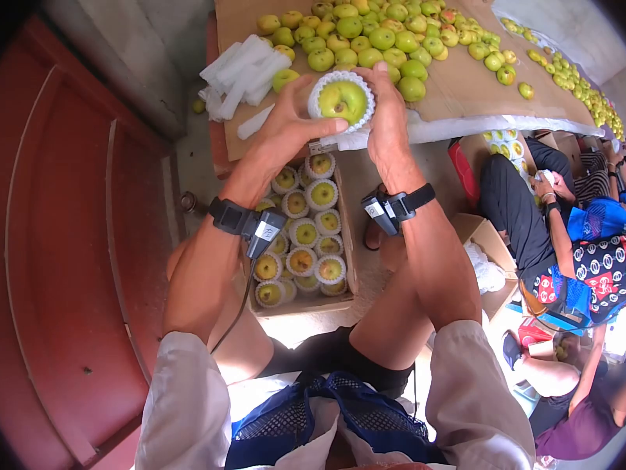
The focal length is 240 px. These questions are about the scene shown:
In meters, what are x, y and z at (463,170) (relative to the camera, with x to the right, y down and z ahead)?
(0.615, -0.272, 0.825)

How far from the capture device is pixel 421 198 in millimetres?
276

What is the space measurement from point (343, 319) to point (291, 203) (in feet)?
1.48

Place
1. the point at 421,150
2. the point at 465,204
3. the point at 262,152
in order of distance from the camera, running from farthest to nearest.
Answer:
the point at 421,150, the point at 465,204, the point at 262,152

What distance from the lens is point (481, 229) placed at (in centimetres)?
62.5

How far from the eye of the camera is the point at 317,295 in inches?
27.60

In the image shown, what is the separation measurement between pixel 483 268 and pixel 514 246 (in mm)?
130

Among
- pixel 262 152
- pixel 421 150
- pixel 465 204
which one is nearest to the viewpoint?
pixel 262 152

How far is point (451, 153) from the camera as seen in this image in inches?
33.72

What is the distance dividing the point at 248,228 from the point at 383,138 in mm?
201

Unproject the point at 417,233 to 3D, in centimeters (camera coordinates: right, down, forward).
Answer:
(13.5, -0.3, 29.2)

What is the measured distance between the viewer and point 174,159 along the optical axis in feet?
2.76

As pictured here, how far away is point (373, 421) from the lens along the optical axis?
22.4 cm

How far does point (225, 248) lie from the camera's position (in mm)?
287

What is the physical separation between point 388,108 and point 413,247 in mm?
182

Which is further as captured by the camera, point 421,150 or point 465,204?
point 421,150

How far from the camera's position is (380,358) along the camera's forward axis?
0.41m

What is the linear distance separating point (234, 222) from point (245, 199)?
0.03 m

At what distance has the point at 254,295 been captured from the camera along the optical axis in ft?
1.94

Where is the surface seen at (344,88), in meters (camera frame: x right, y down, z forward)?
(0.040, -0.187, 0.264)

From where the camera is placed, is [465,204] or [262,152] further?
[465,204]

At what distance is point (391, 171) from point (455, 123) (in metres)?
0.34
